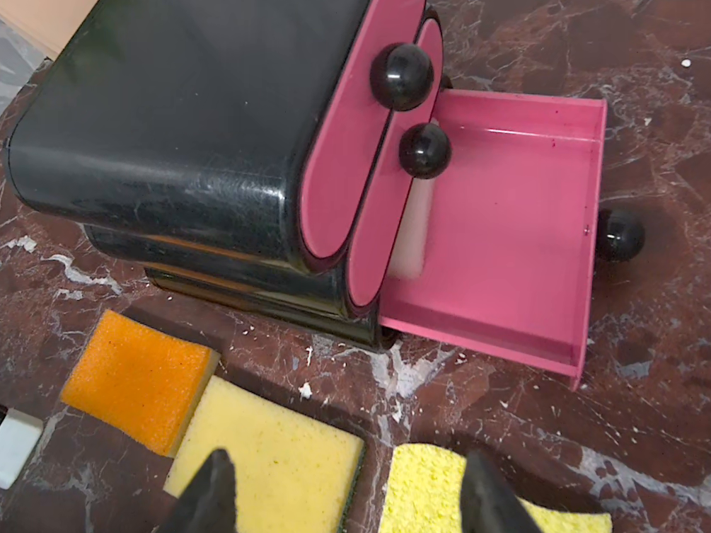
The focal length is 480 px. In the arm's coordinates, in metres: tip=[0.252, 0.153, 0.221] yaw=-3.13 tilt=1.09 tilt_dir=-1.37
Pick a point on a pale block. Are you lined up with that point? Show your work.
Pale block: pixel (412, 234)
Going straight down, the gripper lands at: (479, 518)
Offset right in the picture ≈ -0.016 m
Offset up in the picture ≈ 0.146 m
Picture right, in the arm's axes = (cos(yaw), sin(yaw)) = (cos(-3.13), sin(-3.13)) = (-1.000, -0.012)
Picture up, in the arm's axes = (-sin(yaw), cos(yaw)) = (0.012, -1.000)
Move = offset right × picture right + offset up × picture up = -0.016 × (-1.000, -0.012) + 0.146 × (0.012, -1.000) = (0.018, -0.146) m
Target = tip + move = (0.252, 0.153) + (0.018, -0.146) = (0.270, 0.007) m
Length of the move = √(0.018² + (-0.146)²) = 0.147 m
Lined up (within 0.02 m)? 0.147 ≥ 0.02, so no
